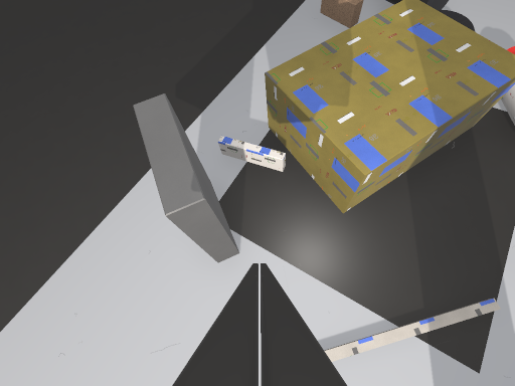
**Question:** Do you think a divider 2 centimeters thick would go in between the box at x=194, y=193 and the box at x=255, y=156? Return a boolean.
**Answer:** true

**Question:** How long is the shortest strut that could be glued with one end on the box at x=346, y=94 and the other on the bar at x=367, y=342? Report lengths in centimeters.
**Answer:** 13 centimeters

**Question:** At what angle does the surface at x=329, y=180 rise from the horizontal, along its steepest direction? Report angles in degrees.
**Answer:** 90 deg

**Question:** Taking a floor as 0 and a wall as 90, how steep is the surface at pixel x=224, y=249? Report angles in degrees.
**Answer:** 90 deg

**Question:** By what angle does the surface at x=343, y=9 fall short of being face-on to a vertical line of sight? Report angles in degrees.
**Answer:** 90 deg

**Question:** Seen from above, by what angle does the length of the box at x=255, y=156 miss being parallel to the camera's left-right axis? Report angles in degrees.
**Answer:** 21 deg

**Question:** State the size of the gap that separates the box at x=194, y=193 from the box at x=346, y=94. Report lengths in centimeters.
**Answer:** 11 centimeters

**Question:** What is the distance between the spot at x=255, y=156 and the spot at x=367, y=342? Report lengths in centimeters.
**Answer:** 23 centimeters

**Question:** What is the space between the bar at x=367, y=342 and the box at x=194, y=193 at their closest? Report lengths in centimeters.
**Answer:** 12 centimeters

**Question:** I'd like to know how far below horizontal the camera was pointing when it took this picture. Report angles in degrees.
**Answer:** 64 deg

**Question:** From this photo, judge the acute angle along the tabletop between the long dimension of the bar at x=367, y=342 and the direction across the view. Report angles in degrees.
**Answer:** 15 deg

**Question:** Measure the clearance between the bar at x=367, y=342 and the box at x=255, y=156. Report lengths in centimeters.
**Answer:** 20 centimeters

